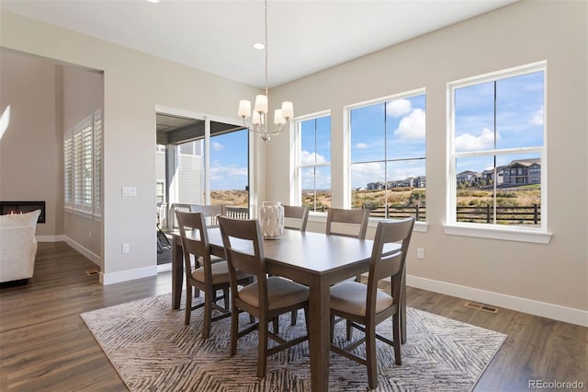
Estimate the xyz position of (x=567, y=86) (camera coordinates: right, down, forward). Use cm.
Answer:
(236, -95, 268)

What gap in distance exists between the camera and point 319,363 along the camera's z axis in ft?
5.43

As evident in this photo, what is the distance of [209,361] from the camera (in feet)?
6.87

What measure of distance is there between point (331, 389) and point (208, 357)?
2.88ft

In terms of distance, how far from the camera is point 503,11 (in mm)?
2996

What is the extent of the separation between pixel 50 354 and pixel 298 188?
146 inches

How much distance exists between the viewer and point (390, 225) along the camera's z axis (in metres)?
1.77

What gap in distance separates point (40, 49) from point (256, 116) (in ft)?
8.41

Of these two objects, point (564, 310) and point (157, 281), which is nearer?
point (564, 310)

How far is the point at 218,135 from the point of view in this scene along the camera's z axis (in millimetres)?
5051

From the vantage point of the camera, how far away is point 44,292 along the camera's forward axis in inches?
137

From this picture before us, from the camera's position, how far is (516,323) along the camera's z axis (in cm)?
267

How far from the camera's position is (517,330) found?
8.30 ft

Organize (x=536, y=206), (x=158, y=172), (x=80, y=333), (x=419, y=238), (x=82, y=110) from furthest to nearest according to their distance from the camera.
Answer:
(x=82, y=110), (x=158, y=172), (x=419, y=238), (x=536, y=206), (x=80, y=333)

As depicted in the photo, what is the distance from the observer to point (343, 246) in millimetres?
2254

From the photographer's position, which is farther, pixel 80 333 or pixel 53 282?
pixel 53 282

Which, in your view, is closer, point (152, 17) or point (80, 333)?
point (80, 333)

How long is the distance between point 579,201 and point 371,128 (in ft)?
7.58

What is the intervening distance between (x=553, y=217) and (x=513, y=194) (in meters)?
0.40

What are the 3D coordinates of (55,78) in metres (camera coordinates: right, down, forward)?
(-5.30, -2.61, 6.90)

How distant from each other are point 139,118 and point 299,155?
7.98 ft

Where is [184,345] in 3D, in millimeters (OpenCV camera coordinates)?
(-812, 1104, 2295)

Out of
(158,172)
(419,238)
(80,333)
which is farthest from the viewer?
(158,172)
